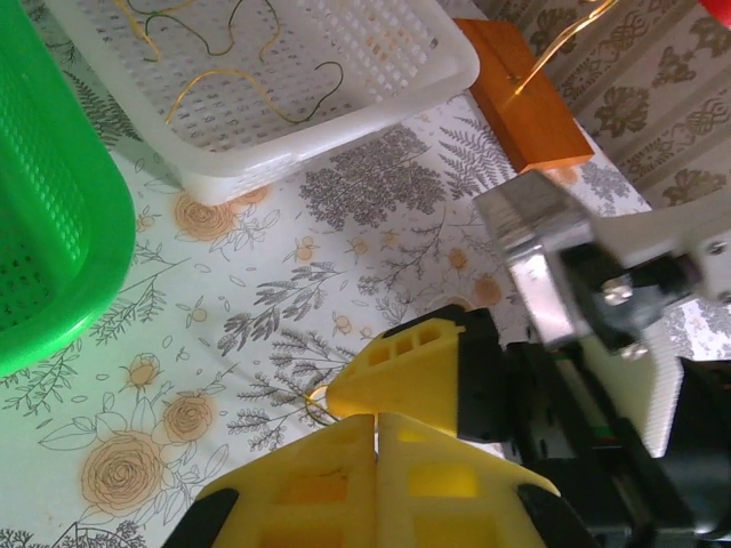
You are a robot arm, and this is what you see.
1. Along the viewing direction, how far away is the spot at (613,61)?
Around 22.3 inches.
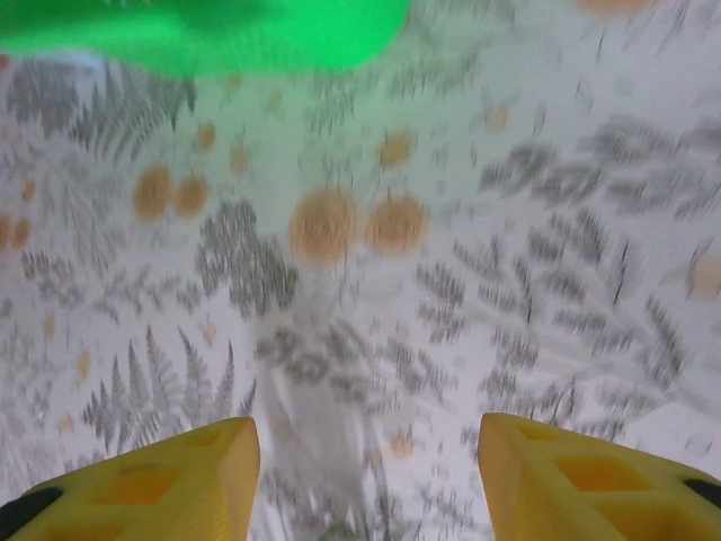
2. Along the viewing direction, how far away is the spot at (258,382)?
Around 9.1 inches.
